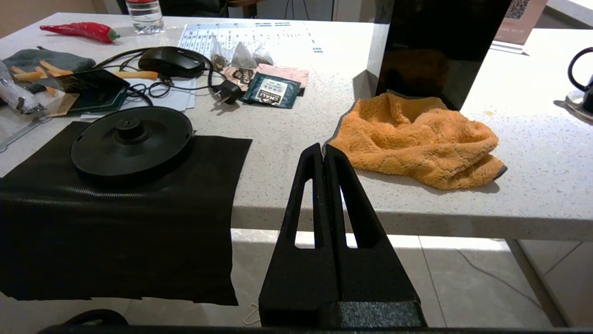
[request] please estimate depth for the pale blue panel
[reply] Not visible.
